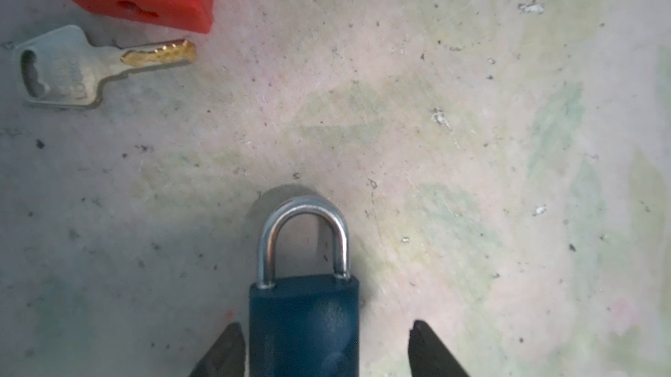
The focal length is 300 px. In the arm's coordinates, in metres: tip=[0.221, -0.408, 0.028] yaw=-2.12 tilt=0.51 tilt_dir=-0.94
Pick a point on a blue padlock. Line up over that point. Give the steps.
Blue padlock: at (303, 366)
Going straight down, the gripper lands at: (319, 332)
Gap right in the image ≈ -0.005 m
Gap up in the image ≈ -0.009 m
Image right, in the arm's axes = (cos(yaw), sin(yaw)) = (cos(-2.12), sin(-2.12)) = (-0.522, -0.853)
Image up, in the arm's axes = (-sin(yaw), cos(yaw)) = (0.853, -0.522)
Move = gap right × image right + gap up × image up = -0.005 × (-0.522, -0.853) + (-0.009) × (0.853, -0.522) = (-0.005, 0.009) m
Goal = tip + move = (0.221, -0.408) + (-0.005, 0.009) = (0.216, -0.399) m
Length of the move = √((-0.005)² + 0.009²) = 0.010 m
Lined up before the move (within 0.02 m)? 0.010 < 0.02, so yes
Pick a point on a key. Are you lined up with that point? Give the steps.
Key: at (64, 69)
Going straight down, the gripper lands at: (319, 332)
Gap right in the image ≈ -0.077 m
Gap up in the image ≈ 0.078 m
Image right, in the arm's axes = (cos(yaw), sin(yaw)) = (cos(-2.12), sin(-2.12)) = (-0.522, -0.853)
Image up, in the arm's axes = (-sin(yaw), cos(yaw)) = (0.853, -0.522)
Move = gap right × image right + gap up × image up = -0.077 × (-0.522, -0.853) + 0.078 × (0.853, -0.522) = (0.107, 0.025) m
Goal = tip + move = (0.221, -0.408) + (0.107, 0.025) = (0.328, -0.383) m
Length of the move = √(0.107² + 0.025²) = 0.110 m
Lined up (within 0.02 m)? 0.110 ≥ 0.02, so no
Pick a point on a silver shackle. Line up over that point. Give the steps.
Silver shackle: at (315, 205)
Going straight down, the gripper lands at: (319, 332)
Gap right in the image ≈ 0.001 m
Gap up in the image ≈ 0.036 m
Image right, in the arm's axes = (cos(yaw), sin(yaw)) = (cos(-2.12), sin(-2.12)) = (-0.522, -0.853)
Image up, in the arm's axes = (-sin(yaw), cos(yaw)) = (0.853, -0.522)
Move = gap right × image right + gap up × image up = 0.001 × (-0.522, -0.853) + 0.036 × (0.853, -0.522) = (0.030, -0.020) m
Goal = tip + move = (0.221, -0.408) + (0.030, -0.020) = (0.251, -0.428) m
Length of the move = √(0.030² + (-0.020)²) = 0.036 m
Lined up before the move (within 0.02 m)? 0.036 ≥ 0.02, so no
